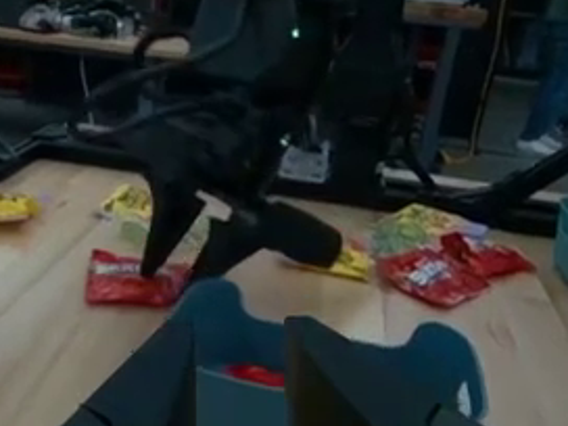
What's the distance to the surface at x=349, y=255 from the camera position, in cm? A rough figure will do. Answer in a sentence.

In this image, the depth of the surface at x=349, y=255 is roughly 62 cm.

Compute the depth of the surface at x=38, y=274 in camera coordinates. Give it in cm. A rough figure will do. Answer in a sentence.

Seen from the camera, the surface at x=38, y=274 lies at a depth of 49 cm.

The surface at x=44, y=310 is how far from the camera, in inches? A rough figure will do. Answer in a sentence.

Measured from the camera, the surface at x=44, y=310 is 17 in away.

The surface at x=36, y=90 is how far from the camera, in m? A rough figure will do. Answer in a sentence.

Measured from the camera, the surface at x=36, y=90 is 3.19 m away.

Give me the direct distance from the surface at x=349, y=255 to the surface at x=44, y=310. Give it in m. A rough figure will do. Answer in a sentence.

The surface at x=349, y=255 and the surface at x=44, y=310 sit about 0.28 m from each other.

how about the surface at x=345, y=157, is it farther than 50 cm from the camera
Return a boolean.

true

